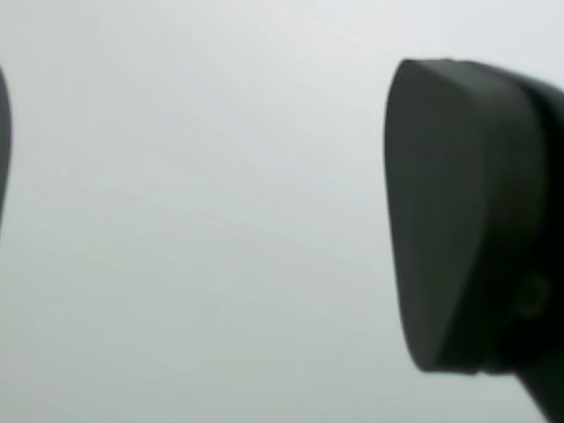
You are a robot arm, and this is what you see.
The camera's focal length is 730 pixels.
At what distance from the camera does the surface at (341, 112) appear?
30.6 cm
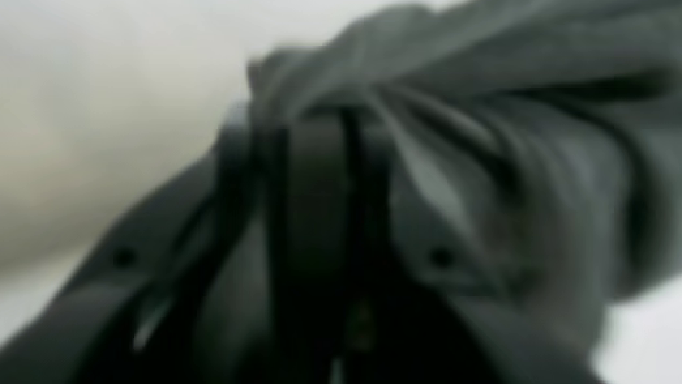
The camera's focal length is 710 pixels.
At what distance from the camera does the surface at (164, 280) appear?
8.5 cm
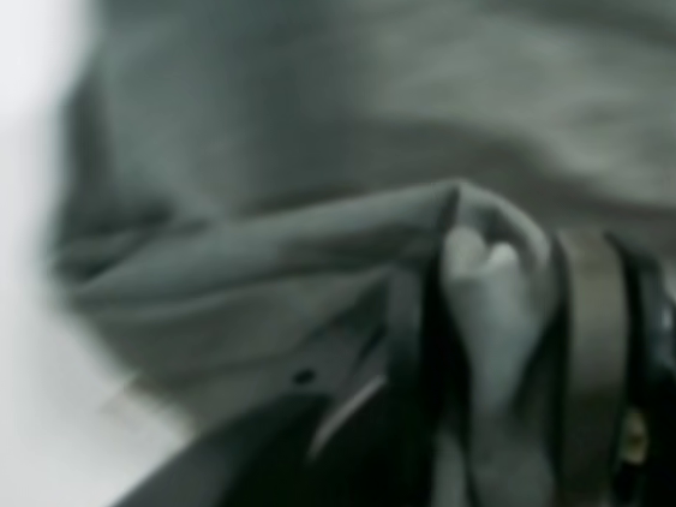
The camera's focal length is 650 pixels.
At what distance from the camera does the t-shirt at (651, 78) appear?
13.7 cm
